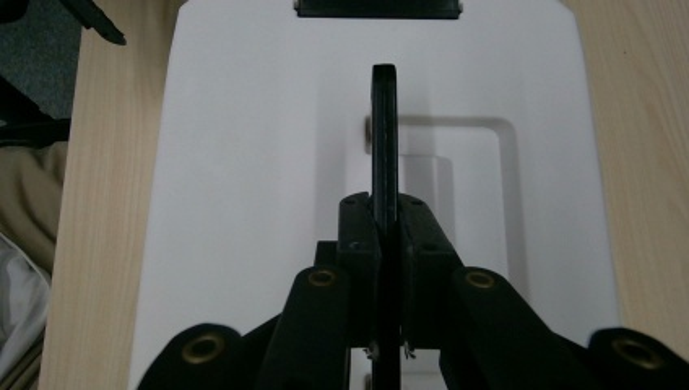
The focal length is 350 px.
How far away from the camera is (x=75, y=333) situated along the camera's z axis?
26.3 cm

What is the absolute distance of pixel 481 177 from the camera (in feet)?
0.483

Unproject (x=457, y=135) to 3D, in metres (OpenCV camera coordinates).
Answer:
(0.048, -0.025, 0.150)

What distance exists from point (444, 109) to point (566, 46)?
63mm

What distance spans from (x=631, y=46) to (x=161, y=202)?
388 millimetres

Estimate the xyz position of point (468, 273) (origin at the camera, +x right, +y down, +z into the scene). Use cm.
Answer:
(2.6, 1.7, 7.4)

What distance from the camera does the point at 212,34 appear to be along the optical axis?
6.10 inches

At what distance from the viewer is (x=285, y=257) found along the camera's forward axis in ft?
0.415

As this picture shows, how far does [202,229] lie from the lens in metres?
0.139

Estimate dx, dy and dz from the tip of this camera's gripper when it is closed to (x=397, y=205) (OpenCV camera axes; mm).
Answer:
(6, -4, -16)

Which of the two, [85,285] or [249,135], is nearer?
[249,135]

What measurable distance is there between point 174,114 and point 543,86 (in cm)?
15.8

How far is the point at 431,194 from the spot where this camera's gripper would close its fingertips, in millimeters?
40

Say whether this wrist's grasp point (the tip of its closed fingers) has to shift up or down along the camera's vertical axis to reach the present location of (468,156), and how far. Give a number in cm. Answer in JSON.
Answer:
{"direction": "up", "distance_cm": 2.3}

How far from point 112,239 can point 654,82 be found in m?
0.467

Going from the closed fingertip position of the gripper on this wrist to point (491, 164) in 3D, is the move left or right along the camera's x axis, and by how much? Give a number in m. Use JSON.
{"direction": "right", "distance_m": 0.053}

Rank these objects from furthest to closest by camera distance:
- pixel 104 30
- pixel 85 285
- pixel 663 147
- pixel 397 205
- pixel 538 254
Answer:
pixel 663 147 → pixel 85 285 → pixel 104 30 → pixel 538 254 → pixel 397 205

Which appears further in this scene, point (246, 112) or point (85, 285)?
point (85, 285)

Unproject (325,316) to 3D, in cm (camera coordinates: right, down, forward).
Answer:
(-0.3, 2.1, 6.2)

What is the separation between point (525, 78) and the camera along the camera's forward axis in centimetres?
15.3

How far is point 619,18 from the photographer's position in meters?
0.311

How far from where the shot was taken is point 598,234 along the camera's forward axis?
139mm

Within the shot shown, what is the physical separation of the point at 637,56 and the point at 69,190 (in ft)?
1.612

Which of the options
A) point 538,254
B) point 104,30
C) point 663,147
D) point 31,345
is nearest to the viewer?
point 538,254

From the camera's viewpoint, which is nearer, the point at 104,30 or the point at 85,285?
the point at 104,30

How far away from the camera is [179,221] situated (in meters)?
0.140

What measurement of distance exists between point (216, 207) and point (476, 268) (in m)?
0.103
